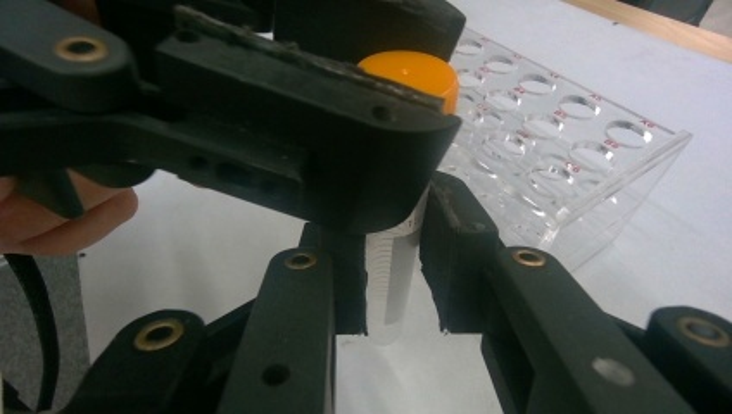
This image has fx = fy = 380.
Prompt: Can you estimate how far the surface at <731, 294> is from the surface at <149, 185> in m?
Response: 0.330

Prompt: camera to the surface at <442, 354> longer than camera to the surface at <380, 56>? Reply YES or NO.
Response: YES

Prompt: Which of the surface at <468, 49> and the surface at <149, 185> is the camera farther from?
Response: surface at <149, 185>

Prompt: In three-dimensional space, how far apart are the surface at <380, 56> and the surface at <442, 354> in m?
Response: 0.134

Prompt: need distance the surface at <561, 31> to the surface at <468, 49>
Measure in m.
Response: 0.218

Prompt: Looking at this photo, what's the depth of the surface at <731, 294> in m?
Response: 0.180

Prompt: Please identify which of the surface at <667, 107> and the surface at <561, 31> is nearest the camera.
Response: surface at <667, 107>

